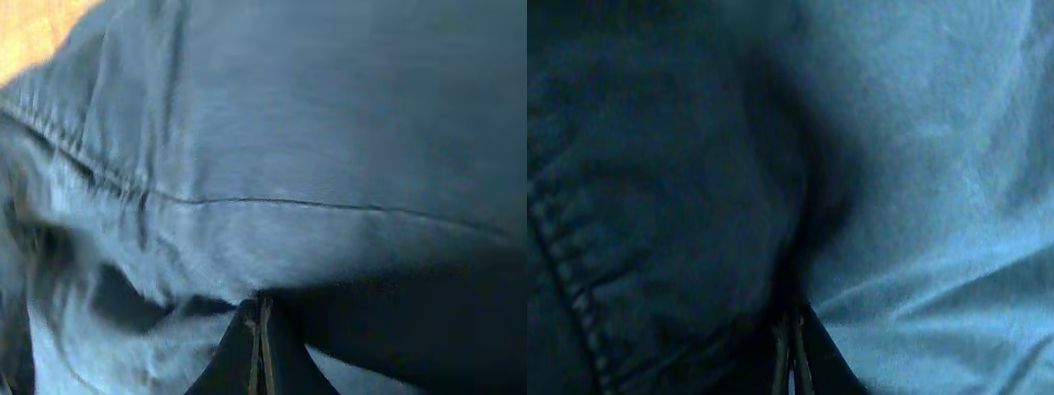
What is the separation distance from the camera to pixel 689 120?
8.8cm

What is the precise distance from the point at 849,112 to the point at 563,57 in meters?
0.072

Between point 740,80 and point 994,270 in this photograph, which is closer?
point 740,80

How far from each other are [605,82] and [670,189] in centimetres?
2.8

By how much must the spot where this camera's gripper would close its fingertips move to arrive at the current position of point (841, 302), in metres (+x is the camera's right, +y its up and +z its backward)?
(0.016, 0.002, -0.012)

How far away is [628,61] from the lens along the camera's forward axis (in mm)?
81

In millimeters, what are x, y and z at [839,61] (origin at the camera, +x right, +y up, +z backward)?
(14, 38, -100)

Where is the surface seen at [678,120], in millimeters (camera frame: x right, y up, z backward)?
(-27, 19, -87)

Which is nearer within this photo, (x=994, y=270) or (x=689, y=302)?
(x=689, y=302)

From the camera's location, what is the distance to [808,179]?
104mm

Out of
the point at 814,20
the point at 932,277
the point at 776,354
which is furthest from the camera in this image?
the point at 932,277

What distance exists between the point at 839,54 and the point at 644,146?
2.27 inches

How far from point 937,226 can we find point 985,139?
3.6 cm

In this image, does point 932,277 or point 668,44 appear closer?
point 668,44

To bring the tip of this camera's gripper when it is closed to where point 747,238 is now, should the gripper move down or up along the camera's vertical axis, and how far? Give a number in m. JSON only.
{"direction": "up", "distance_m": 0.023}

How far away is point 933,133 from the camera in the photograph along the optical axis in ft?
0.380

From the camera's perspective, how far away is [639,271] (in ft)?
0.283

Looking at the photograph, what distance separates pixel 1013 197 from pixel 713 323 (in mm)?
116

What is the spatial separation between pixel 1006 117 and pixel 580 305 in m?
0.147

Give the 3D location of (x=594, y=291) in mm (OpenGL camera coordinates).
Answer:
(-45, -22, -82)

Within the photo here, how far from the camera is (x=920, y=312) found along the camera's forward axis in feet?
0.400

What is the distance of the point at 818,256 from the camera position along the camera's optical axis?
106 millimetres

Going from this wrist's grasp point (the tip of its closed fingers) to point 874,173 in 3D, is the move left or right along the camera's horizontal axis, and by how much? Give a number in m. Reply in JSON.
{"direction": "right", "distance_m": 0.027}

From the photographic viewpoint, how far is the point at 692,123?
0.289 feet

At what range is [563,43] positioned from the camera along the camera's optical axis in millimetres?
75

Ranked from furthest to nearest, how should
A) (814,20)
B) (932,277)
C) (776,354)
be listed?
(932,277), (814,20), (776,354)

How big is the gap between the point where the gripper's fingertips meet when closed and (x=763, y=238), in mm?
24
